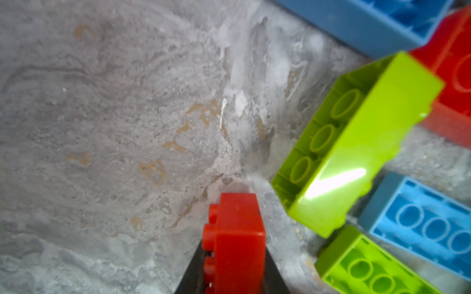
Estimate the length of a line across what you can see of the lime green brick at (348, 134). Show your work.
True size ≈ 3.5 cm
Edge pixels: (317, 111), (385, 162)
Apparent size = sqrt((385 - 317)^2 + (162 - 111)^2) = 85 px
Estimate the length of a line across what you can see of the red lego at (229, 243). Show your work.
True size ≈ 2.6 cm
Edge pixels: (202, 243), (265, 243)
Apparent size = 265 - 202 = 63 px
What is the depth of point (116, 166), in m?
0.10
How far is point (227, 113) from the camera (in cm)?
8.8
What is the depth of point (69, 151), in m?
0.09
